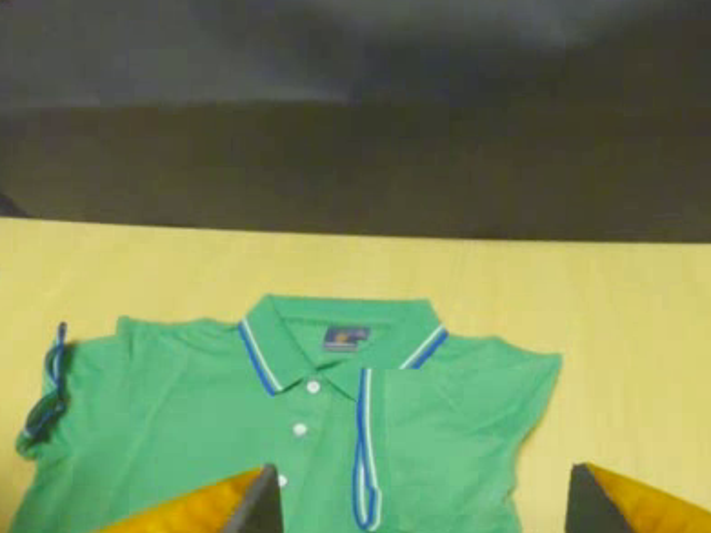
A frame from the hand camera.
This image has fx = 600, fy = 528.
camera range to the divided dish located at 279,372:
Not found.
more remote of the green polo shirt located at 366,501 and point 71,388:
Point 71,388.
